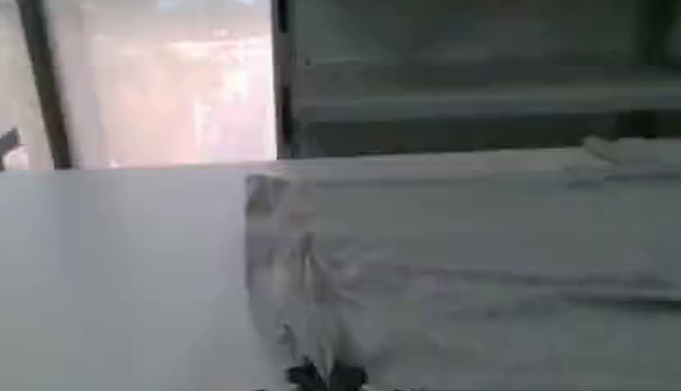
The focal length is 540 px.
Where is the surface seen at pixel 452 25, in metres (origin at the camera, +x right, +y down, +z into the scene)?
(0.278, -0.427, 1.437)

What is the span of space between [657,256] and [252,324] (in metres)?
0.24

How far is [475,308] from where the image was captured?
276 millimetres

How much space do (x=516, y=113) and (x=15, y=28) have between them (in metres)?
1.42

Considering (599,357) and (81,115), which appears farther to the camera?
(81,115)

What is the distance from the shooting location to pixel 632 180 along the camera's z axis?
18.96 inches

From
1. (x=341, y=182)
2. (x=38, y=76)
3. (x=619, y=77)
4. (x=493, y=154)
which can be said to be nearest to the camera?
(x=341, y=182)

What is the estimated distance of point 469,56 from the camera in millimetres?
1467

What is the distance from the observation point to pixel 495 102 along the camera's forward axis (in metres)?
1.10

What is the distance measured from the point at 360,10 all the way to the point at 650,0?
72.0cm

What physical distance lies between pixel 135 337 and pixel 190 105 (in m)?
1.47

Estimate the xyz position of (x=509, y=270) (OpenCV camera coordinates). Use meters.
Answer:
(0.095, 0.043, 0.314)

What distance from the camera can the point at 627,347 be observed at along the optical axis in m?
0.25

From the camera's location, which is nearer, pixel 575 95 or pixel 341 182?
pixel 341 182

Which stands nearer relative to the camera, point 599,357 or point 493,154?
point 599,357

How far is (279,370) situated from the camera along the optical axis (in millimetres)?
238

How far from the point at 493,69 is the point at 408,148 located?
28.9cm

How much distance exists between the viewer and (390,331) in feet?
0.84

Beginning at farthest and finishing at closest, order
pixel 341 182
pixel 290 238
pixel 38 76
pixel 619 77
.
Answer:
pixel 38 76 > pixel 619 77 > pixel 341 182 > pixel 290 238

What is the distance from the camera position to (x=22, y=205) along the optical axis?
43.0 cm

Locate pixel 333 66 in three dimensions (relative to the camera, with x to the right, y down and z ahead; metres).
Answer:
(-0.023, -0.326, 1.410)

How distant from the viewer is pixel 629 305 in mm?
284

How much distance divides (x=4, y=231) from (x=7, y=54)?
58.34 inches
